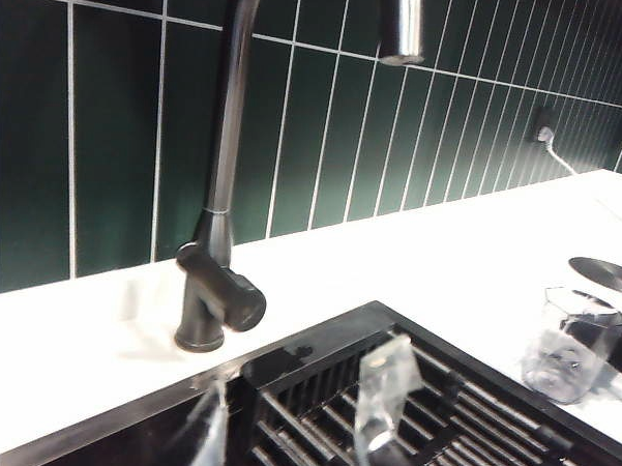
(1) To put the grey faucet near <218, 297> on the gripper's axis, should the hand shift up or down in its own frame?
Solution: down
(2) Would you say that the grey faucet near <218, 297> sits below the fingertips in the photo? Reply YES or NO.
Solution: NO
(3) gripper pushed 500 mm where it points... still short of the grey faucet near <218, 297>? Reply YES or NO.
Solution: NO
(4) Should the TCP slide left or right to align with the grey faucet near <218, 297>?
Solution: left
